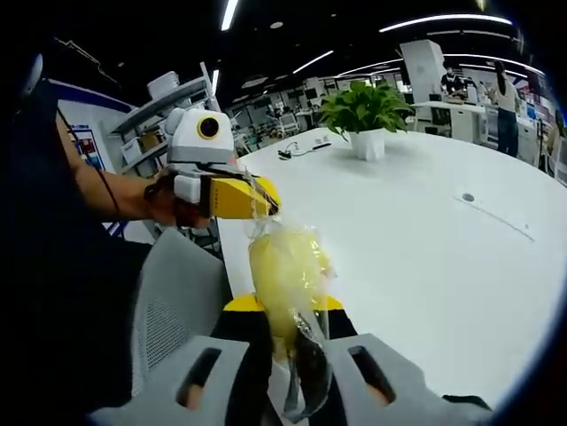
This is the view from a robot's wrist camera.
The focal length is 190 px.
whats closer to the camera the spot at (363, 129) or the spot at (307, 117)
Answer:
the spot at (363, 129)
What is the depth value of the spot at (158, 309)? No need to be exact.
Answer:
~21 centimeters
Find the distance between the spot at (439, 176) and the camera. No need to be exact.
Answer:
~43 centimeters
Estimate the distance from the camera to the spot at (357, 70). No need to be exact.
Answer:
~428 centimeters
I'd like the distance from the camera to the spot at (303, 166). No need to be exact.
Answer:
~85 centimeters
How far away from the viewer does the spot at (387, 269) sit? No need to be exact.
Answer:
~27 centimeters
